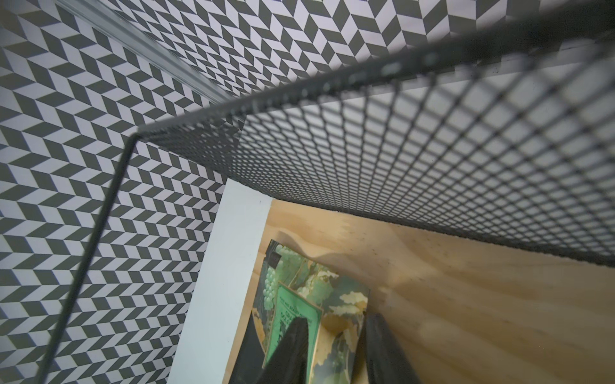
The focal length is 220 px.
**Compared with the point at x=385, y=38, is the point at x=325, y=62 closer to the camera? Reply YES or NO.**
NO.

**Find the distance between the point at x=297, y=49 and the camera. [centimetres] A rough figure will do. Use a full sentence.**
The range from the camera to the point at x=297, y=49 is 30 cm.

**How far does the camera sit from the point at x=68, y=67? [centimetres] A rough figure will do. Use a full sentence.**
Measured from the camera, the point at x=68, y=67 is 37 cm away.

**How far back from the lens is the point at x=98, y=156? [centimetres] A rough figure will do. Use a full sentence.**
Along the camera's viewing axis, the point at x=98, y=156 is 41 cm out.

